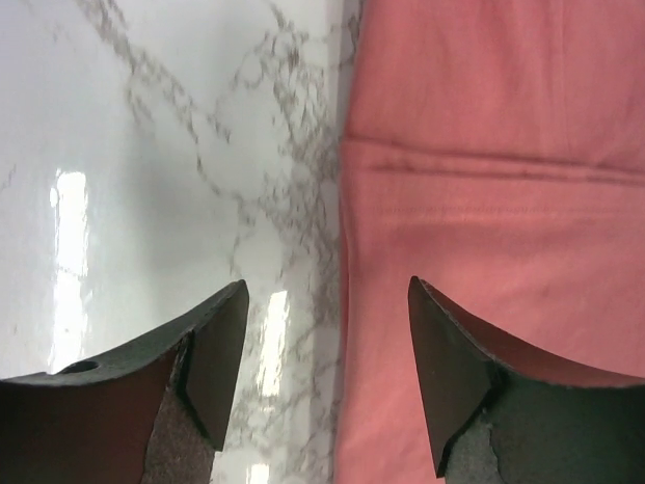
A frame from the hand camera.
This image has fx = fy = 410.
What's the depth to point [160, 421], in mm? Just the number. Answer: 75
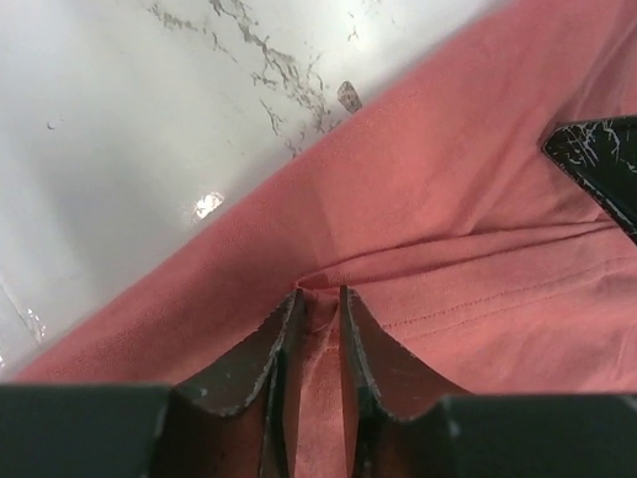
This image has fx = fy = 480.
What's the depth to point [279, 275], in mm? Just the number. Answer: 147
